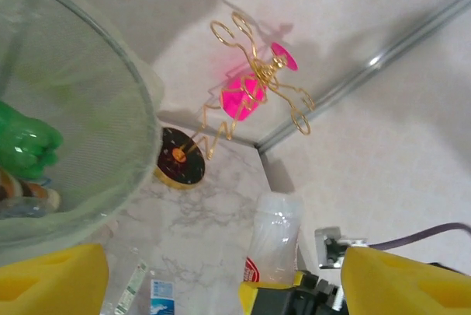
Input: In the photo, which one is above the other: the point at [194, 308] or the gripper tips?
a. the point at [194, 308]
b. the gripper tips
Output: b. the gripper tips
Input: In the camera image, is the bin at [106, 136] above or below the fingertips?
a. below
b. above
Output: b. above
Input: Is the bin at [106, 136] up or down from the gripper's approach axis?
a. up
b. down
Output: b. down
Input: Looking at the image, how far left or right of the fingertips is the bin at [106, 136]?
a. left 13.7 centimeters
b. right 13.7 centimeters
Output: a. left 13.7 centimeters
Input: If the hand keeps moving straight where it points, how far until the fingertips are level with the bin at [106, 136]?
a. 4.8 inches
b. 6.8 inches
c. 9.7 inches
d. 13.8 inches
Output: c. 9.7 inches
